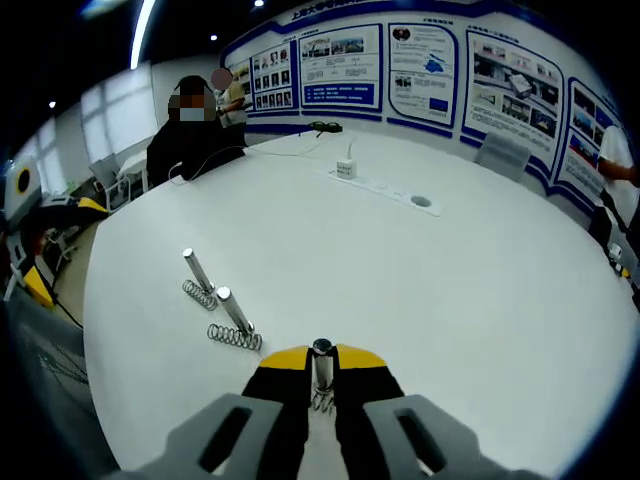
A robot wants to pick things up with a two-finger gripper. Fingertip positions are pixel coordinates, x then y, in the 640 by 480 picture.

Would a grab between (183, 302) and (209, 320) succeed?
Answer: No

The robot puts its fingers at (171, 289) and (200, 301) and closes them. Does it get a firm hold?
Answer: No

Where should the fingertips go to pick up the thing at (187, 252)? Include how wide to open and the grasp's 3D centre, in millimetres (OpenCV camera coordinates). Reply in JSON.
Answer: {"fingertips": [[186, 270], [210, 279]], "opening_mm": 41, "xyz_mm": [-135, 29, 196]}

